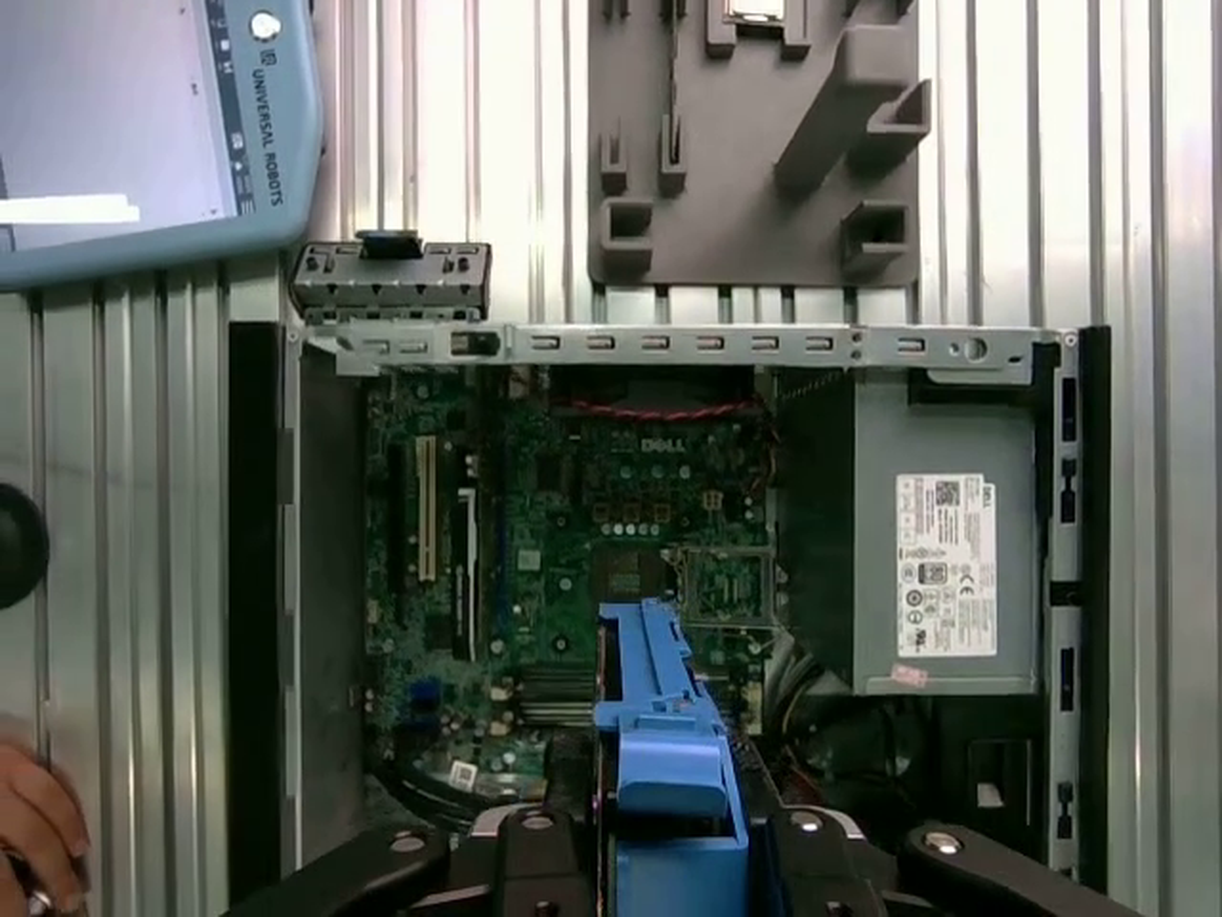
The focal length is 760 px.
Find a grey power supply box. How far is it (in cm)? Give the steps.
Position in the image: (948, 554)
Endpoints: (908, 378), (912, 692)
Span in the image = √((912 - 908)² + (692 - 378)²) = 314 px
True span ≈ 13.3 cm
Depth = focal length · true span / span in the image = 760 · 13.3 / 314 = 32.2 cm
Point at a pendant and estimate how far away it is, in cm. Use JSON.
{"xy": [134, 134], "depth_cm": 44.5}
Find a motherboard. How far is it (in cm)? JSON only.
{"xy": [575, 554], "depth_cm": 45.8}
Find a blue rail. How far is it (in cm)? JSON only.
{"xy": [659, 734], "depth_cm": 13.1}
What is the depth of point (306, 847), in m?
0.32
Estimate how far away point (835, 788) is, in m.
0.45
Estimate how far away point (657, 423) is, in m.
0.46
